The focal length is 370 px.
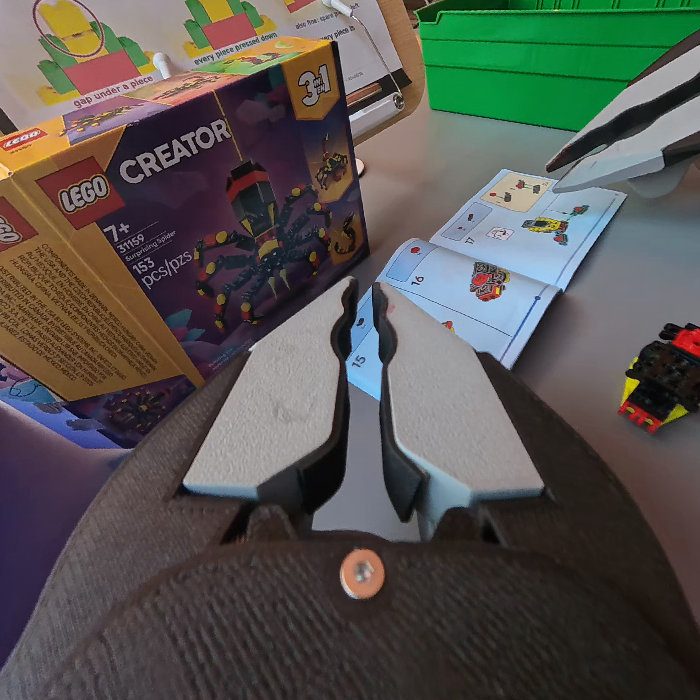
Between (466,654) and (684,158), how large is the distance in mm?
280

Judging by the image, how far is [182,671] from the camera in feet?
0.152

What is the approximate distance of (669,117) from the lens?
0.650ft

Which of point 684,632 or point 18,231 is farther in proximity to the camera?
point 18,231

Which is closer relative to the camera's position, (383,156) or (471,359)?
(471,359)

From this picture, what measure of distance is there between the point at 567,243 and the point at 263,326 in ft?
0.712

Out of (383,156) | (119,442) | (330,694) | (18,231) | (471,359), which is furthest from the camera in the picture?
(383,156)

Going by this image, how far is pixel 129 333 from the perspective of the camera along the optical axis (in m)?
0.178

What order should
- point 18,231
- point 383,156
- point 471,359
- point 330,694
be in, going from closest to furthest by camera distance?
point 330,694 → point 471,359 → point 18,231 → point 383,156

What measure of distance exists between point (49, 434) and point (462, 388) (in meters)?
0.255

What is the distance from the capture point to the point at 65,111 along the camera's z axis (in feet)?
0.644

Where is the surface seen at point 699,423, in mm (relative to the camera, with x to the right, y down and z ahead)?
(163, 33, 168)

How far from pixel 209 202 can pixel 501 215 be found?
0.225m

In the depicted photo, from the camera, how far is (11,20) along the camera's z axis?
0.179 m

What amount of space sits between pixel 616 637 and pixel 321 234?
22.2cm

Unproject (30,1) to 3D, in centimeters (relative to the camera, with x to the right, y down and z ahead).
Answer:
(-16.3, -18.0, 18.1)

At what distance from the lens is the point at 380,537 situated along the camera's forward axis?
16.6 centimetres

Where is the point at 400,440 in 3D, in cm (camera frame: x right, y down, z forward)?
(1.0, 1.7, 7.4)

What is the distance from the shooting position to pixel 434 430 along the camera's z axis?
0.076 m

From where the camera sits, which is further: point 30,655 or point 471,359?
point 471,359

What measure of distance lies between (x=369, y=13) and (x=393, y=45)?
0.031m

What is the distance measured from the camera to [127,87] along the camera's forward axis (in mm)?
209

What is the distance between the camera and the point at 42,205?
5.15 inches
